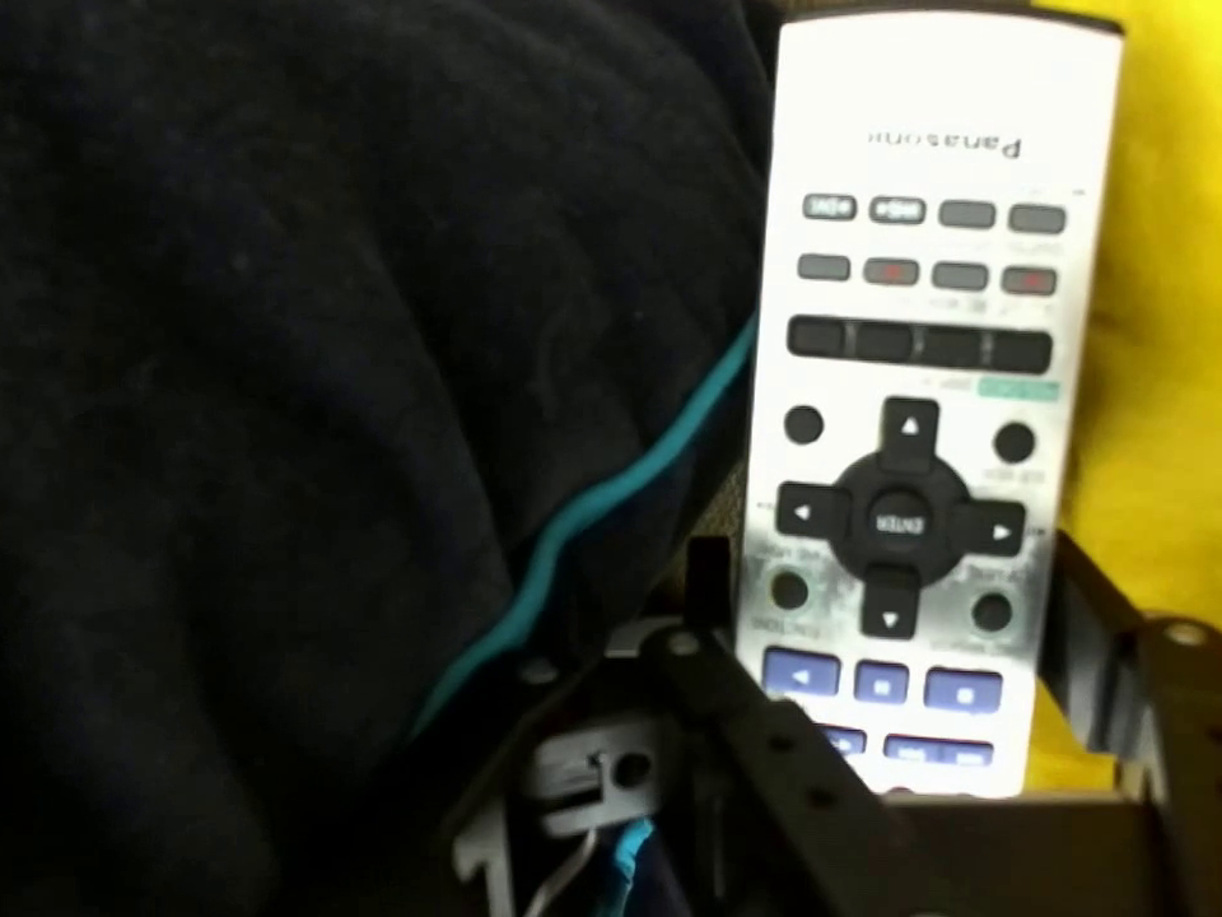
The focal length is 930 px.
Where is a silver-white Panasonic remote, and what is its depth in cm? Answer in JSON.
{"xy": [945, 103], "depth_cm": 13.5}
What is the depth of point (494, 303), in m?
0.121
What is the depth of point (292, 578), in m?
0.095
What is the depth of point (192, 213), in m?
0.096
